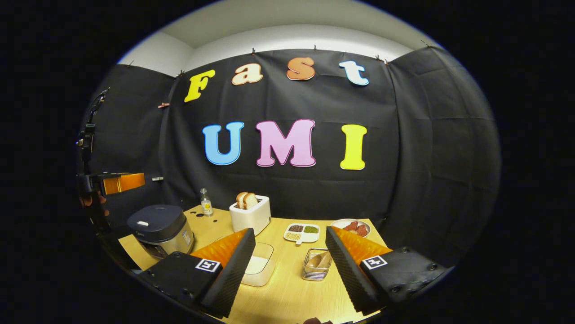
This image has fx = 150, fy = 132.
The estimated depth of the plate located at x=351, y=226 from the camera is 23.7 inches.
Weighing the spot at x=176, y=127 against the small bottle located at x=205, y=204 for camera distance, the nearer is the small bottle located at x=205, y=204.
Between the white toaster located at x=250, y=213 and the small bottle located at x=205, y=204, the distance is 15.1 inches.
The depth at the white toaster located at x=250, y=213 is 22.5 inches.
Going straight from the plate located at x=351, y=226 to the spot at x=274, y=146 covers 26.0 inches.
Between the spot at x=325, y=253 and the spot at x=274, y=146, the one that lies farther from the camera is the spot at x=274, y=146.
